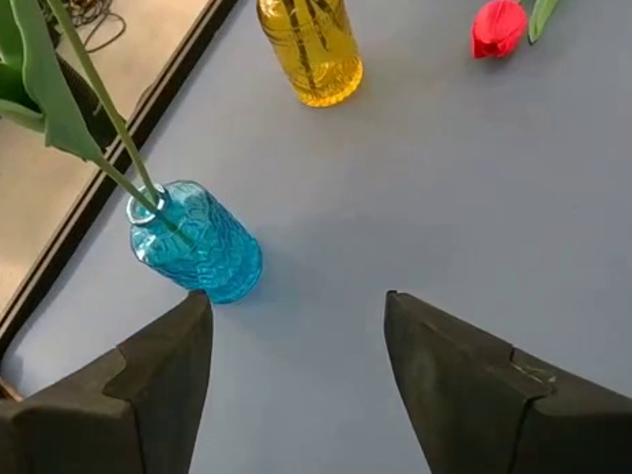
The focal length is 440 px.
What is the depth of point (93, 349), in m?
0.362
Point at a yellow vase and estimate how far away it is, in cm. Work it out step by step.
Position in the image: (303, 11)
Edge pixels: (274, 51), (350, 29)
Apparent size = sqrt((350 - 274)**2 + (51 - 29)**2) = 79 px
True size ~ 6.0 cm
Depth = focal length * true size / apparent size = 440 * 6.0 / 79 = 33.4 cm
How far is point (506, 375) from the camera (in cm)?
6.4
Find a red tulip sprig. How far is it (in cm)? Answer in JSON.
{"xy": [503, 22], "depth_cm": 30.9}
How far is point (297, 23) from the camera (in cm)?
31.3
